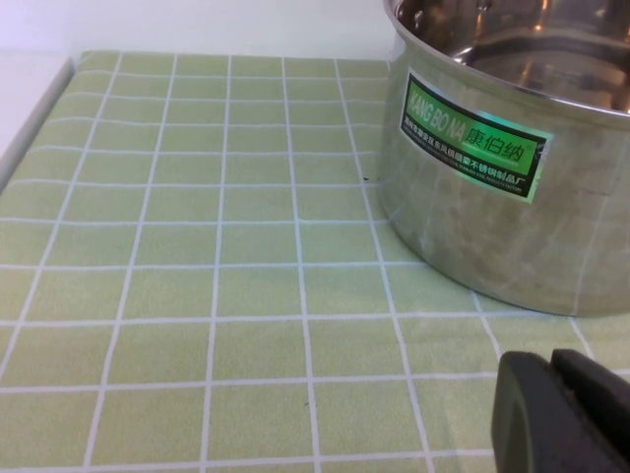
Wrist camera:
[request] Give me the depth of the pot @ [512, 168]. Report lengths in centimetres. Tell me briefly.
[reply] The camera sees the pot @ [512, 168] at a depth of 28.5 centimeters.
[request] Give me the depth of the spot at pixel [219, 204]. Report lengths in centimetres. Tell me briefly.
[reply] The camera sees the spot at pixel [219, 204] at a depth of 40.3 centimeters.
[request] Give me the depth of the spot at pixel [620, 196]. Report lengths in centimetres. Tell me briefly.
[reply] The camera sees the spot at pixel [620, 196] at a depth of 27.3 centimeters.
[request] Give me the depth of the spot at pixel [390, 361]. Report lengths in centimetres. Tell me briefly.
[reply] The camera sees the spot at pixel [390, 361] at a depth of 30.9 centimeters.
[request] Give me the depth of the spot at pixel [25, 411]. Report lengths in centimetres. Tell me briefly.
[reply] The camera sees the spot at pixel [25, 411] at a depth of 27.6 centimeters.
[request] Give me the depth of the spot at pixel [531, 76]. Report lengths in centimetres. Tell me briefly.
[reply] The camera sees the spot at pixel [531, 76] at a depth of 45.4 centimeters.
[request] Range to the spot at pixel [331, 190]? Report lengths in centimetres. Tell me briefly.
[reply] From the lens, the spot at pixel [331, 190] is about 42.2 centimeters away.
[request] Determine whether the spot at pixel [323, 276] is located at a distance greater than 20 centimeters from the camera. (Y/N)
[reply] Y
